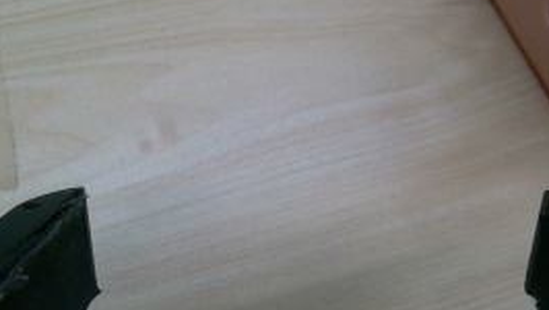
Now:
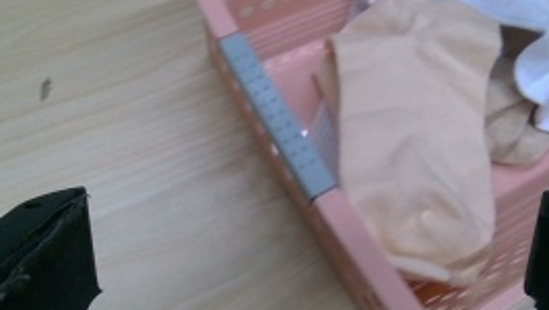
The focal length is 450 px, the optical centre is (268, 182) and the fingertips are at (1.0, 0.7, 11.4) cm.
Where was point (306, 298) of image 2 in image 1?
[509, 137]
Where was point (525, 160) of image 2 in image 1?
out of view
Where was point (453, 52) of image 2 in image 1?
out of view
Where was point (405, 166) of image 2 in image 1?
out of view
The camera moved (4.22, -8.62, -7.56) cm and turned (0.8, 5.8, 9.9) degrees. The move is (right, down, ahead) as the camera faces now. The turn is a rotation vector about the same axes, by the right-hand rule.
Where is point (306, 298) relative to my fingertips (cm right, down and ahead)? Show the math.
Same point in image 1: (509, 137)
Lens distortion: small
Corrected for the turn = (509, 137) rotated by (-0.8, -5.8, -9.9) degrees = (443, 110)
Shift in y = 110 − 298 = -188 px
Pixels from centre = 110 − 182 = -72 px
Depth = (focal length × move down − pixels from centre × move ahead) ÷ shift = (450 × (-8.62) − (-72) × (-7.56)) ÷ (-188) = (-3879 − 544.32) ÷ (-188) = -4423.32 ÷ (-188) = 23.5 cm
Right of the camera = (x − centre x) × depth ÷ focal length = (306 − 268) × 23.5 ÷ 450 = 2.0 cm
Down from the camera = (y − centre y) × depth ÷ focal length = (298 − 182) × 23.5 ÷ 450 = 6.1 cm
Offset = (right, down, depth) − fingertips = (2.0, 6.1, 23.5) − (1.0, 0.7, 11.4) = (1.0, 5.4, 12.1) cm
Would closing now pinch that exact spot? no
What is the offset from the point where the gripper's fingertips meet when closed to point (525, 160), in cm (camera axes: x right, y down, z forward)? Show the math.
Same point in image 1: out of view, so can't triangulate
Estimated depth ≈ 25.9 cm
Right of the camera = (x − centre x) × depth ÷ focal length = (525 − 268) × 25.9 ÷ 450 = 14.8 cm
Down from the camera = (y − centre y) × depth ÷ focal length = (160 − 182) × 25.9 ÷ 450 = -1.3 cm
Offset = (right, down, depth) − fingertips = (14.8, -1.3, 25.9) − (1.0, 0.7, 11.4) = (13.8, -2.0, 14.5) cm
Would closing now pinch that exact spot? no
